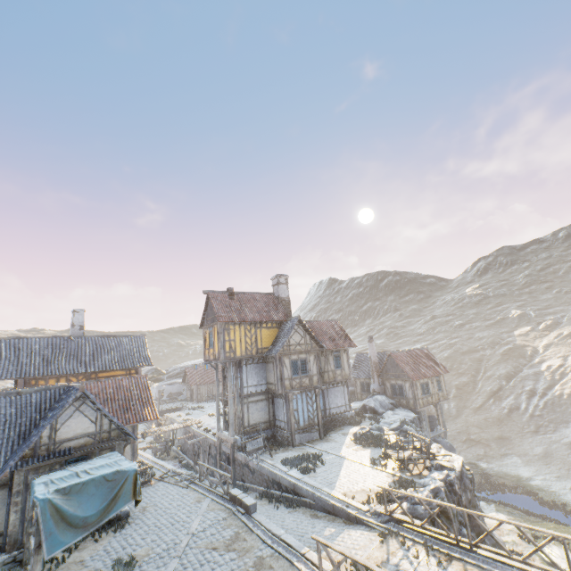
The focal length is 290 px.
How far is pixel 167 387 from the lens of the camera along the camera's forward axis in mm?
52594

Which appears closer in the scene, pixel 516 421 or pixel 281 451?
pixel 281 451

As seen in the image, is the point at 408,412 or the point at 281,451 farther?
the point at 408,412

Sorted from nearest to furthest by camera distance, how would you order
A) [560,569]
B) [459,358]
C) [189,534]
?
[560,569] → [189,534] → [459,358]

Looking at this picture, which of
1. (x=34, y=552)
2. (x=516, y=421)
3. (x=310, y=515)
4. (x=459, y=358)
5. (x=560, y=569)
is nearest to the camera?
(x=560, y=569)

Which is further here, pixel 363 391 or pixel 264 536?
pixel 363 391

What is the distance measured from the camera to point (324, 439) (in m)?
23.1

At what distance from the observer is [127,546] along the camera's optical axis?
11.7 m

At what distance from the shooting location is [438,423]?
3284cm

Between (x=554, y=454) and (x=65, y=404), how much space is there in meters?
50.2

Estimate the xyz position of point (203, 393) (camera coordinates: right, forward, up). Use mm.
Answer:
(-14172, 49562, -18818)

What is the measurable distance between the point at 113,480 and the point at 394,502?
11976 millimetres

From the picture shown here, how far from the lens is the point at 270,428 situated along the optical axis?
78.4 ft

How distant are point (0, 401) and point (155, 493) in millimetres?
9195

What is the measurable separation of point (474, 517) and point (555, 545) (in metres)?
19.5

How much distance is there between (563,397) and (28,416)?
60.5 m

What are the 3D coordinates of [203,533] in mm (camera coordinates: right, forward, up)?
(-3445, 12047, -10485)

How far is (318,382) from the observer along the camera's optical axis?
24.6 m

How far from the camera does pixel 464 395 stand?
169ft

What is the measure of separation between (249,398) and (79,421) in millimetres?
12270

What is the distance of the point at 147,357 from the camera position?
26.4 metres

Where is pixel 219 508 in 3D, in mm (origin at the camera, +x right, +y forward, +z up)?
(-3210, 13977, -10897)

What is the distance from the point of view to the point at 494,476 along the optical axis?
111ft
